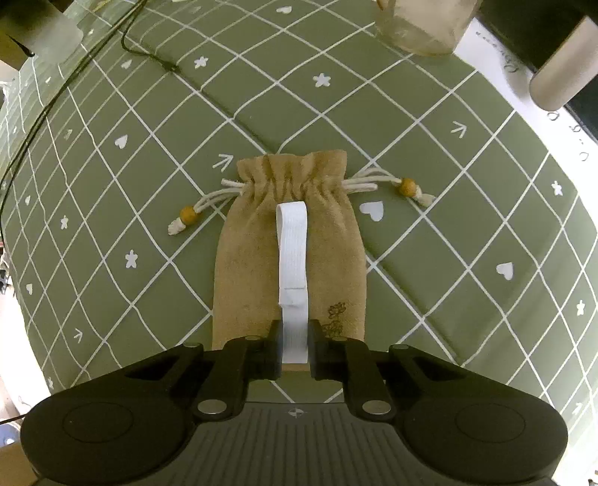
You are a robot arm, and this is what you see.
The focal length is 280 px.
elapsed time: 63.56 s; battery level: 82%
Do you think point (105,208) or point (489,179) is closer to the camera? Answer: point (489,179)
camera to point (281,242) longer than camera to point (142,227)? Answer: nope
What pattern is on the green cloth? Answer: It has crisscrossing white lines with small white hearts, flowers and arrows.
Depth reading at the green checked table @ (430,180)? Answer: 6.5 inches
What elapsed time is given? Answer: 63.56 s
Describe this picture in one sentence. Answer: A black gripper is positioned over a brown drawstring pouch with a white strip across it, lying on a green cloth patterned with white lines and small shapes.
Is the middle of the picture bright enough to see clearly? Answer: Yes, the middle is evenly lit and easy to make out.
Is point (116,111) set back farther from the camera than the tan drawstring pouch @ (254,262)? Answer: yep
